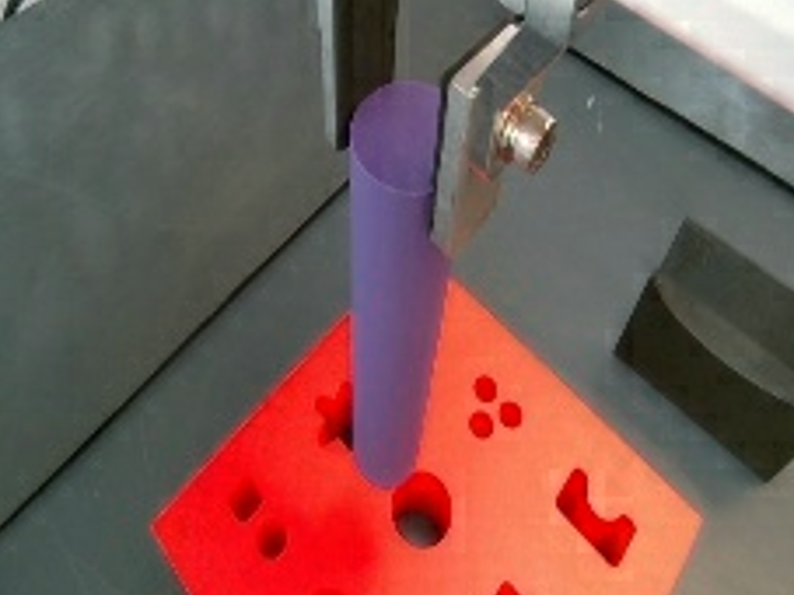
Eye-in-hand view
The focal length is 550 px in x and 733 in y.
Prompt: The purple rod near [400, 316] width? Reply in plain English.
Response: Width-wise, the purple rod near [400, 316] comes in at 30 millimeters.

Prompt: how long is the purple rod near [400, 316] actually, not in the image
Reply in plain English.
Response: The estimate for the length of the purple rod near [400, 316] is 159 millimeters.

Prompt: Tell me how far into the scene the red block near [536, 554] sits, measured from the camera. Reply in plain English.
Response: The red block near [536, 554] has a depth from the camera of 312 millimeters.

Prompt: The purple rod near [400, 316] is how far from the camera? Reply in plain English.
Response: The distance between the lens and the purple rod near [400, 316] is 178 millimeters.

